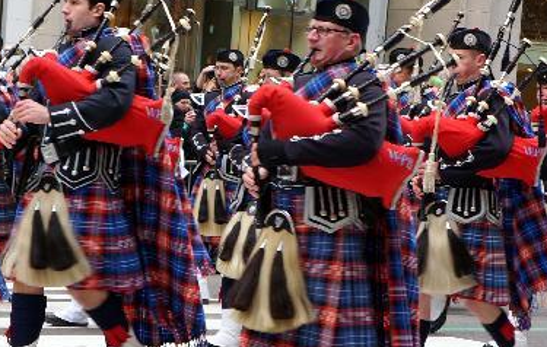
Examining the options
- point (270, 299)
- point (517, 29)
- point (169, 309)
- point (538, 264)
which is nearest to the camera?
point (270, 299)

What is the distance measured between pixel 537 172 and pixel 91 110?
3148 millimetres

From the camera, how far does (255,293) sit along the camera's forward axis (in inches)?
243

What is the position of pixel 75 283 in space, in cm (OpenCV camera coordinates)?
(-82, 46, 723)

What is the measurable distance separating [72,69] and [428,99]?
2991mm

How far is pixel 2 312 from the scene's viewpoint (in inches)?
433

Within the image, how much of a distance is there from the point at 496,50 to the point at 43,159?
3031mm

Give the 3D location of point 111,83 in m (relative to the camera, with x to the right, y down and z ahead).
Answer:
(-0.66, -0.37, 7.15)

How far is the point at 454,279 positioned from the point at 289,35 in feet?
45.6

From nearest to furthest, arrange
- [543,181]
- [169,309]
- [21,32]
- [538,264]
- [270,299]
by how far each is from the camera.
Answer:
[270,299]
[169,309]
[538,264]
[543,181]
[21,32]

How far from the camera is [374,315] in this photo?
20.9 feet

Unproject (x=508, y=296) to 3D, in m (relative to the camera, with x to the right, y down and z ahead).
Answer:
(1.19, 0.63, 8.95)

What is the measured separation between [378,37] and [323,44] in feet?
37.7

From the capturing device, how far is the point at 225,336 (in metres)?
9.80

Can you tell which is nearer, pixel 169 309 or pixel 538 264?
pixel 169 309

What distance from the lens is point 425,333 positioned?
30.4 feet

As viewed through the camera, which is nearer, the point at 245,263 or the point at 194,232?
the point at 245,263

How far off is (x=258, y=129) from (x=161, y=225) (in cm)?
128

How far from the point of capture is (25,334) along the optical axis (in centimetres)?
730

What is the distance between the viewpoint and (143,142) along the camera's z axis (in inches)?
290

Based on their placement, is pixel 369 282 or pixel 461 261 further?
pixel 461 261

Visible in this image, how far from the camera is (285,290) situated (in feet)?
20.2

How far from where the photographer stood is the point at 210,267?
34.4ft
